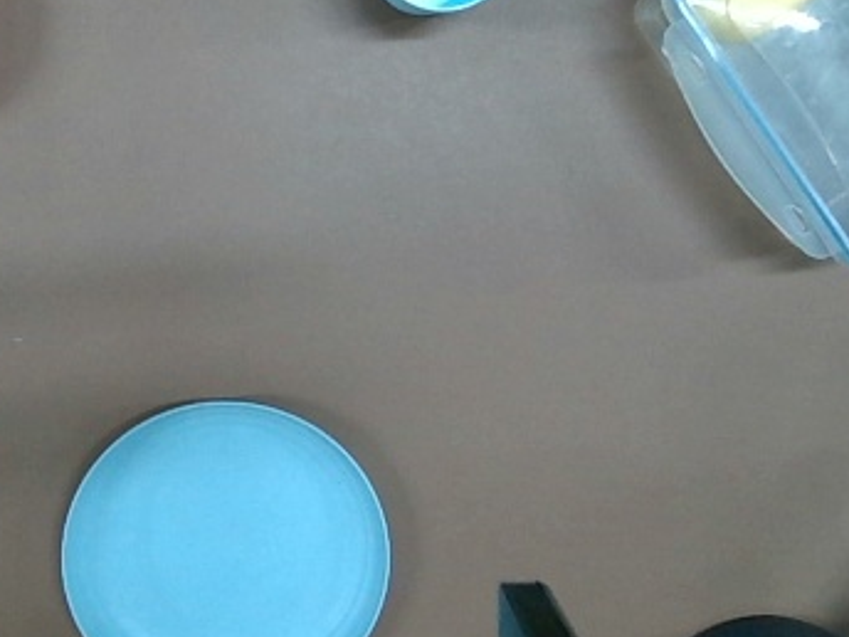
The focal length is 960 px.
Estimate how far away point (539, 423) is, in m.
0.599
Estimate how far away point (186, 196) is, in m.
0.584
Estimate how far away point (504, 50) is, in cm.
57.7
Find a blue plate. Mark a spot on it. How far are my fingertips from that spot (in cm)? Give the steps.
Where the fingertips would meet: pixel (222, 598), depth ≈ 16.4 cm
Blue plate: pixel (225, 532), depth ≈ 60.1 cm
Ahead = object depth − fingertip depth = 60.1 − 16.4 = 43.7 cm
Right of the fingertips ≈ -2.6 cm
Down from the fingertips ≈ 11.7 cm
Distance = √(ahead² + right² + down²) = √(43.7² + (-2.6)² + 11.7²) = 45.3 cm
